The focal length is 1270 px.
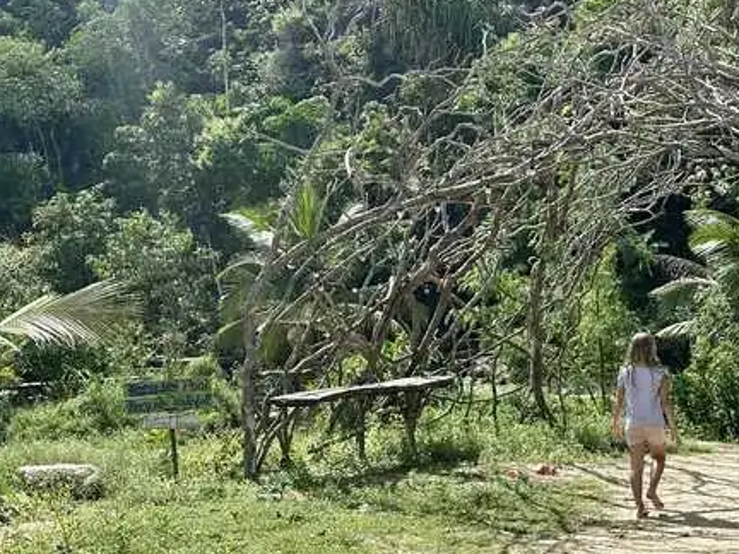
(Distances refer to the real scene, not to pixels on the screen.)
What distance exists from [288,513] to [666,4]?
6514mm

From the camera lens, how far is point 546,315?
534 inches

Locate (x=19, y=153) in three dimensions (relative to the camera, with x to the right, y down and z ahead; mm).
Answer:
(-11221, -3950, 40627)

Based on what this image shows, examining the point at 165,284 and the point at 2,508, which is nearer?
the point at 2,508

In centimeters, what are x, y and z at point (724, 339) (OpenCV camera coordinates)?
(411, 74, 1477)

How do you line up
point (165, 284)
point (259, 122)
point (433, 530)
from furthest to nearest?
point (259, 122)
point (165, 284)
point (433, 530)

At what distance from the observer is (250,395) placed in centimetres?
1099

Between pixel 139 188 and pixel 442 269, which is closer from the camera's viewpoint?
pixel 442 269

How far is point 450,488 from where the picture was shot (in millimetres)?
9939

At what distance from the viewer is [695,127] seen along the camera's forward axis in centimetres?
956

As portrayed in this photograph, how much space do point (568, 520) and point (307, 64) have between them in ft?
98.4

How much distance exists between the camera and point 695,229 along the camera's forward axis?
1991cm

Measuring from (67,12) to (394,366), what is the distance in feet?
124

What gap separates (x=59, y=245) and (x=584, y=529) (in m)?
23.9

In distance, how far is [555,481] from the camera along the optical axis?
10572mm

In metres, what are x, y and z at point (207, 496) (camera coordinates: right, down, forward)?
(-1.30, 1.76, 10.02)

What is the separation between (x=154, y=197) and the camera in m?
35.6

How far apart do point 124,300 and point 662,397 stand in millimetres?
4121

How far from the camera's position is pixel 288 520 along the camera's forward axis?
8.81 metres

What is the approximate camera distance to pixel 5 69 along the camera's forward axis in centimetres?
3995

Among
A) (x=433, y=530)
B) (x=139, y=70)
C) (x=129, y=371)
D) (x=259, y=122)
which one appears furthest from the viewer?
(x=139, y=70)

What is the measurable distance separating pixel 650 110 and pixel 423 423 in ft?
16.7

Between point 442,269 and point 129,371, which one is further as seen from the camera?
point 129,371
